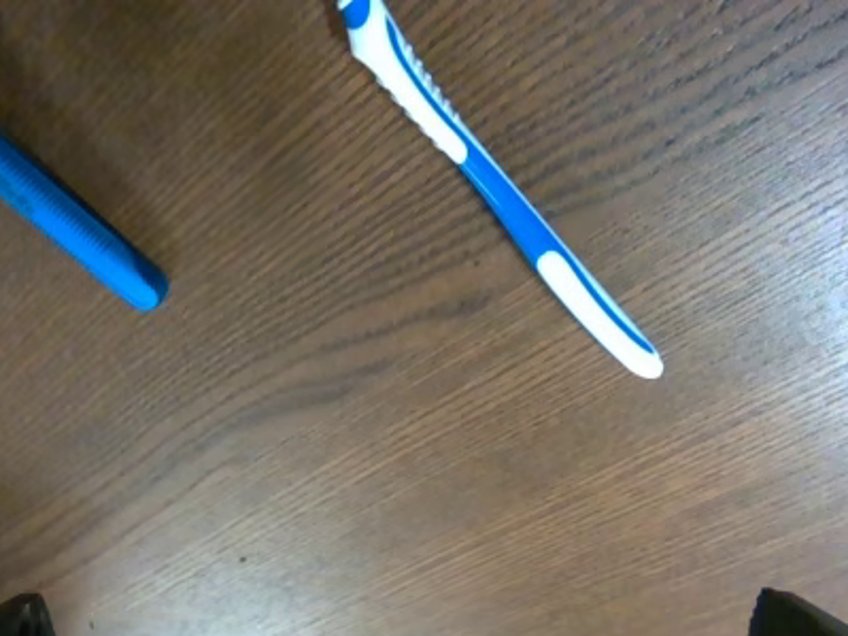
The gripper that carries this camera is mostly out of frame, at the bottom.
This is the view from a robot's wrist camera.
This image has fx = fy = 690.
Gripper vs the blue razor at (3, 169) in the camera picture: move up or move down to point straight at it? up
To center the gripper on the blue razor at (3, 169), go left or right? left
how far left right up down to get on the blue-and-white toothbrush at (381, 49)
Answer in metres. left: 0.002, up: 0.075
Along the approach vector, what's the offset from the TCP to the blue-and-white toothbrush at (381, 49) in metres? 0.098
